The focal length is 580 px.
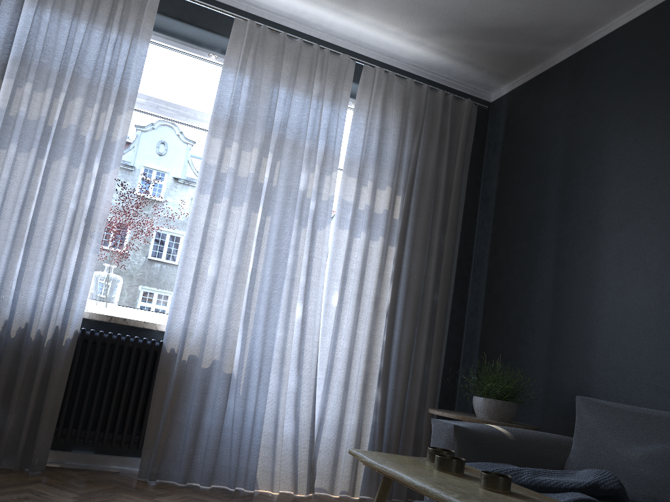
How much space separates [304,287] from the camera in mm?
3526

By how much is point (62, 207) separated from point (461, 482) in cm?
262

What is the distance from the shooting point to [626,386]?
2829mm

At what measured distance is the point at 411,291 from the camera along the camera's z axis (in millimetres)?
3832

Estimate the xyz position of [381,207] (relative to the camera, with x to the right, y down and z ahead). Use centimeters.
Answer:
(30, -35, 380)

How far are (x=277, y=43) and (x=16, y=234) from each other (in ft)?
6.31

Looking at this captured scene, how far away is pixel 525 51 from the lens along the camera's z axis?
388 cm

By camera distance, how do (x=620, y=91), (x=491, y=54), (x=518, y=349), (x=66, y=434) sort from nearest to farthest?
(x=66, y=434) → (x=620, y=91) → (x=518, y=349) → (x=491, y=54)

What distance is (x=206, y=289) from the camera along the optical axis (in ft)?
11.0

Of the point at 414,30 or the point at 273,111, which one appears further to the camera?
the point at 414,30

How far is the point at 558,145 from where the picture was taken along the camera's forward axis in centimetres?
367

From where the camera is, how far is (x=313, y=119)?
12.2ft

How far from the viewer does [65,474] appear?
2.98m

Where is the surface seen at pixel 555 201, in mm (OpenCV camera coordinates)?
(1362, -363, 3588)

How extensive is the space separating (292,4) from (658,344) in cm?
293

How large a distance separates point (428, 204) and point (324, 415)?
155 cm

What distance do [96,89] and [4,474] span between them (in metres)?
2.04

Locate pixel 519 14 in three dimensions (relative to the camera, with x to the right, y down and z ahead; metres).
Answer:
(1.12, -1.49, 3.51)

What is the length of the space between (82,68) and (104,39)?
0.21 m

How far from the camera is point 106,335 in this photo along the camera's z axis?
3.19 m

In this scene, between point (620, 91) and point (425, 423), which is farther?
point (425, 423)

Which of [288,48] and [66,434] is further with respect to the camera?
[288,48]

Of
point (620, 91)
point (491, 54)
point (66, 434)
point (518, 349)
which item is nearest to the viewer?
point (66, 434)
